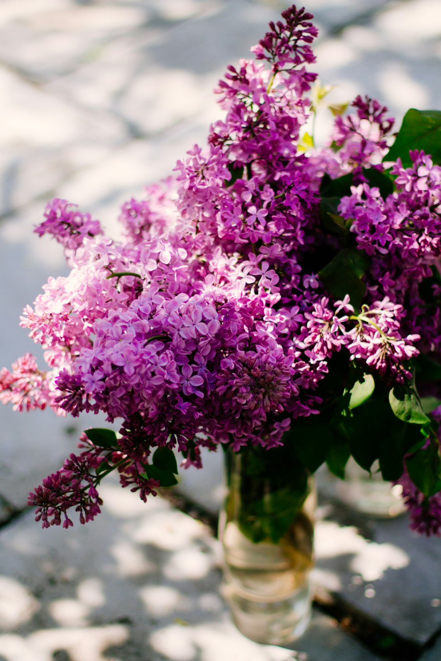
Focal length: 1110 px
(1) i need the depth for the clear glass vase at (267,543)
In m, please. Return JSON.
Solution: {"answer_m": 0.797}
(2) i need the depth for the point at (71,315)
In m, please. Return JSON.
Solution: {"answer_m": 0.613}
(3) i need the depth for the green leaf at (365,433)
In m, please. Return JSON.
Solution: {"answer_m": 0.672}
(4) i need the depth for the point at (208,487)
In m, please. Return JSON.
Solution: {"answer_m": 1.039}
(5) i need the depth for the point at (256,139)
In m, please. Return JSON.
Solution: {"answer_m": 0.641}
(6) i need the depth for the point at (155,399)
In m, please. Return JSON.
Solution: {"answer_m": 0.572}
